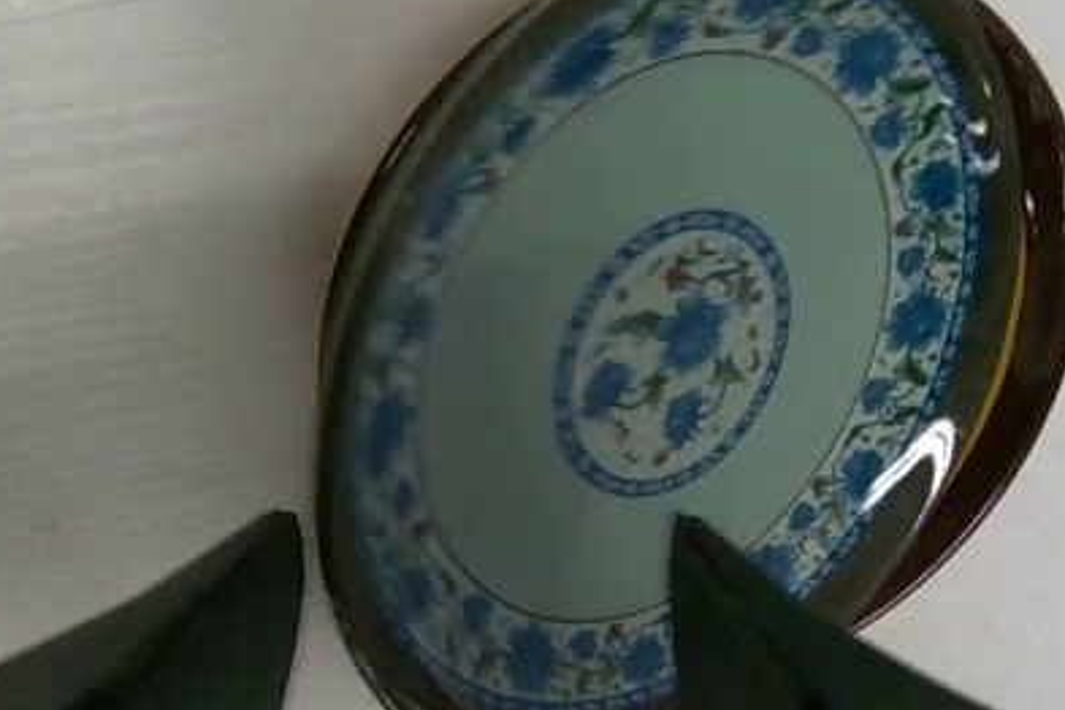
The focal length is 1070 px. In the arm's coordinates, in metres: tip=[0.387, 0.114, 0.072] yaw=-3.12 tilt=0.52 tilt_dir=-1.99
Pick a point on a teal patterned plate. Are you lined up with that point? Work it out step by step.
Teal patterned plate: pixel (686, 269)
Where the gripper would land: (435, 416)
Error right in the picture ≈ 0.048 m
Error up in the picture ≈ 0.022 m
Picture right, in the arm's axes = (cos(yaw), sin(yaw)) = (cos(-3.12), sin(-3.12)) = (-1.000, -0.022)
Picture up, in the arm's axes = (-sin(yaw), cos(yaw)) = (0.022, -1.000)
Move = error right · picture right + error up · picture up = 0.048 · (-1.000, -0.022) + 0.022 · (0.022, -1.000) = (-0.048, -0.023) m
Target = tip + move = (0.387, 0.114) + (-0.048, -0.023) = (0.339, 0.091) m
Distance to move = √((-0.048)² + (-0.023)²) = 0.053 m
Lined up (within 0.02 m)? 0.053 ≥ 0.02, so no
